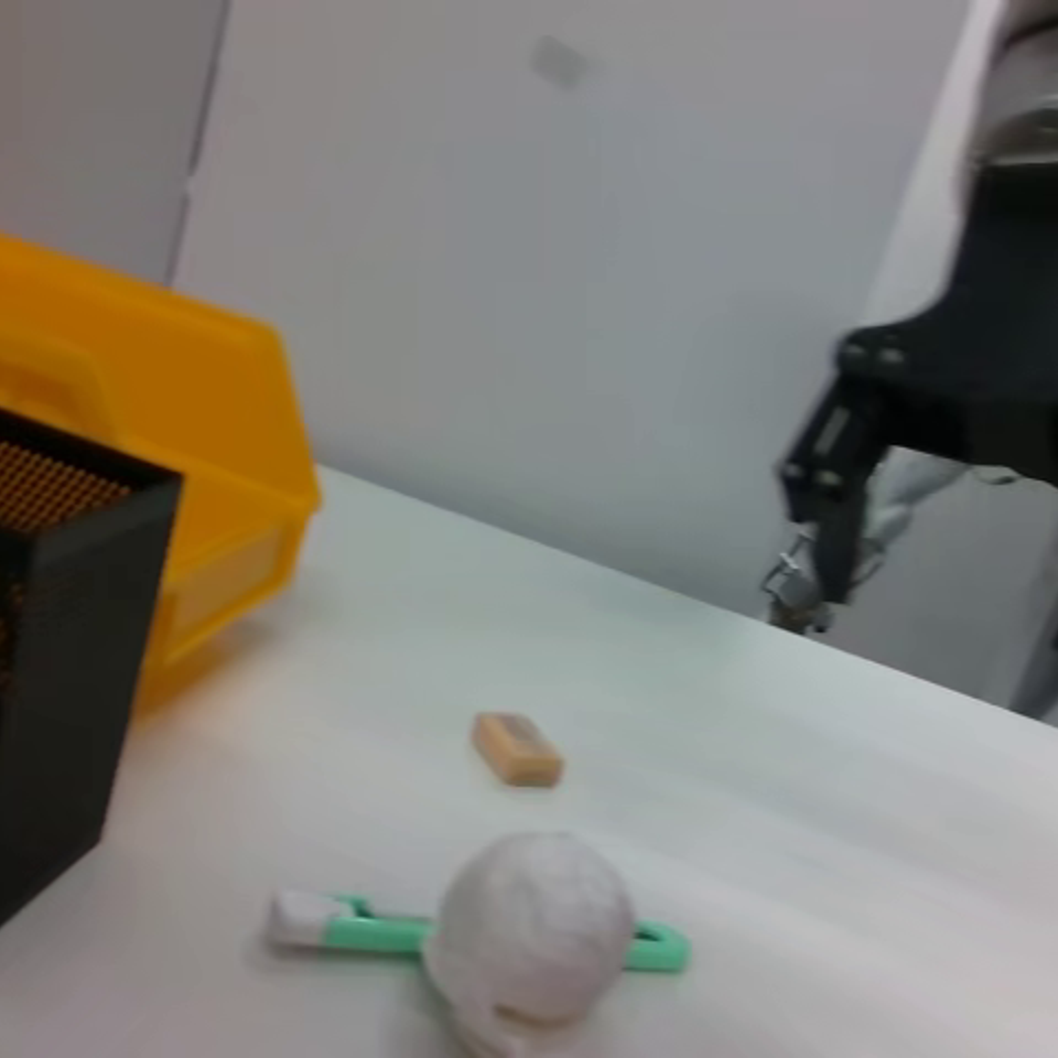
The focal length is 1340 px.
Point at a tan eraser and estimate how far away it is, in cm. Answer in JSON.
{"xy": [512, 739], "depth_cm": 48.2}
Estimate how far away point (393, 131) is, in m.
0.792
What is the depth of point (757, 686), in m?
0.650
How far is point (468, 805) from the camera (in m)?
0.451
